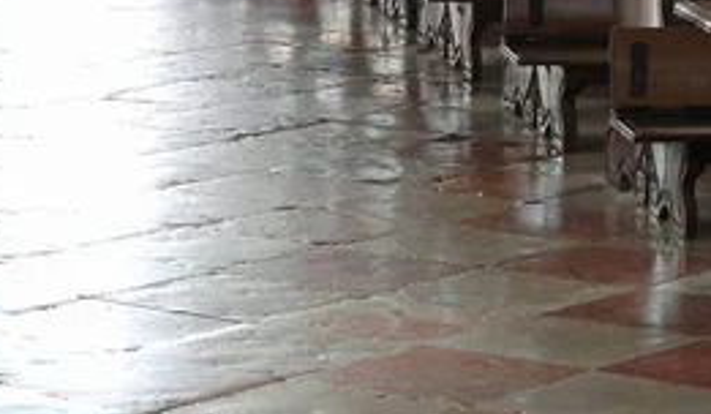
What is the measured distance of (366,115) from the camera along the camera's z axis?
32.2 feet

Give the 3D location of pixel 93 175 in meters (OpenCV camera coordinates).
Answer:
(-0.56, -0.07, 8.75)

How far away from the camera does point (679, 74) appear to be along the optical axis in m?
8.05

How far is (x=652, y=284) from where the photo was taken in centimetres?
739

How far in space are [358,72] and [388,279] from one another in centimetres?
331

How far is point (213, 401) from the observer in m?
6.23

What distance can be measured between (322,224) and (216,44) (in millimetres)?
3352

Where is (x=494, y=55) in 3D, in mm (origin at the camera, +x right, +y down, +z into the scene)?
(376, -409, 11088)

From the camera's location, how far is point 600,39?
30.3 ft

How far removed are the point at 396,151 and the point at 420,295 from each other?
198cm

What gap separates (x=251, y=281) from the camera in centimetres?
738

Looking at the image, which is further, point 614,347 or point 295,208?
point 295,208

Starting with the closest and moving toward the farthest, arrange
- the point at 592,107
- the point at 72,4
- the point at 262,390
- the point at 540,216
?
the point at 262,390
the point at 540,216
the point at 592,107
the point at 72,4

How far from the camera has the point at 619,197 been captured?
8.49 meters

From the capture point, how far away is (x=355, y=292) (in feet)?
23.9

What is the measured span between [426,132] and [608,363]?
300cm

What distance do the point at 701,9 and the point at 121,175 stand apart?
6.02 feet

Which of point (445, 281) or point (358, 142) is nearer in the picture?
point (445, 281)

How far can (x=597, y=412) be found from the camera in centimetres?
616

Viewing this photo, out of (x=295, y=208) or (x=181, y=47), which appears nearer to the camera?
(x=295, y=208)

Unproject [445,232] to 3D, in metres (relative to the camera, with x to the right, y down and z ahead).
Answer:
(0.18, 0.05, 8.01)

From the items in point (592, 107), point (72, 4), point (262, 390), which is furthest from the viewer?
point (72, 4)

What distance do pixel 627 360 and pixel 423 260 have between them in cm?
111
